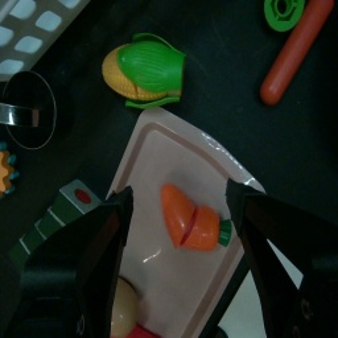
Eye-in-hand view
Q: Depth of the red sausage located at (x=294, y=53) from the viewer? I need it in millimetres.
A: Roughly 199 mm
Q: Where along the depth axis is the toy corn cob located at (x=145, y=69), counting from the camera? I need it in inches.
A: Roughly 7.6 in
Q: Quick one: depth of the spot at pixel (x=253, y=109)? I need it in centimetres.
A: Roughly 22.3 cm
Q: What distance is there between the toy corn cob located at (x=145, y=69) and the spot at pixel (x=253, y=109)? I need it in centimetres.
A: Roughly 11.9 cm
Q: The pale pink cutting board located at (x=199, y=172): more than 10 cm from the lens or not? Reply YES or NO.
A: YES
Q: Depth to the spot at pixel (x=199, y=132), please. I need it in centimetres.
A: Roughly 22.8 cm
